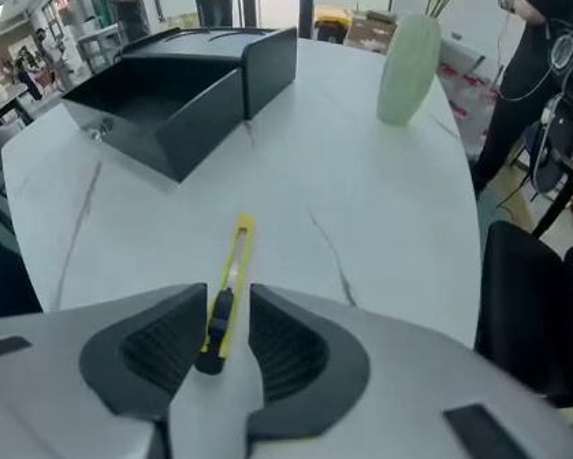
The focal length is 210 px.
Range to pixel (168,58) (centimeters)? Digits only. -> 16.7
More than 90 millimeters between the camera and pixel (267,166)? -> Yes.
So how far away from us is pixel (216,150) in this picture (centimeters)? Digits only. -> 18.3
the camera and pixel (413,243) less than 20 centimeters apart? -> Yes.
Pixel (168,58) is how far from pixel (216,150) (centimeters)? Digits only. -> 14.5
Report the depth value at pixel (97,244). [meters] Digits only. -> 0.123
